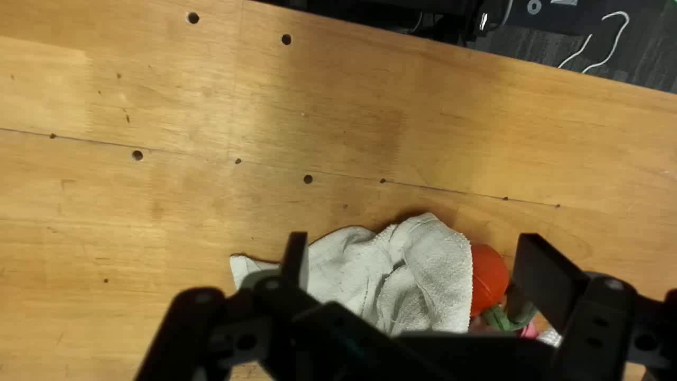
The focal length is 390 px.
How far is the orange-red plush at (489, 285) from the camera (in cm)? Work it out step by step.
Real size ≈ 5.8 cm
Edges: (489, 306), (490, 247)
Size in pixels = √((490 − 489)² + (306 − 247)²) = 59 px
Depth = focal length × real size ÷ size in pixels = 390 × 5.8 ÷ 59 = 38.3 cm
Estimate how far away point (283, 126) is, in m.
0.374
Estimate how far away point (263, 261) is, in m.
0.412
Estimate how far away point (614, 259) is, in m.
0.482
